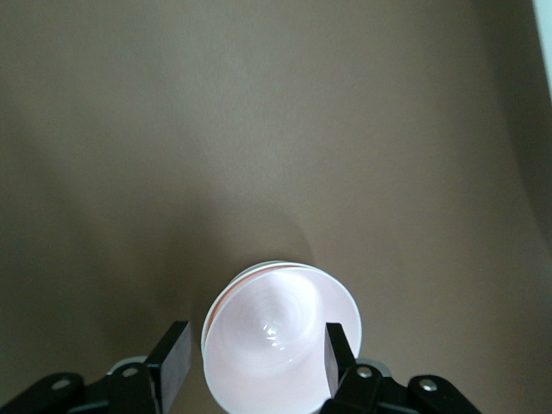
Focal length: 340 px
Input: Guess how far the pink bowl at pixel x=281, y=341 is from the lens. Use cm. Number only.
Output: 28
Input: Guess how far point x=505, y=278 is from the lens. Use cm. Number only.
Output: 33
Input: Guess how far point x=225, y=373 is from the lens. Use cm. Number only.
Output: 25
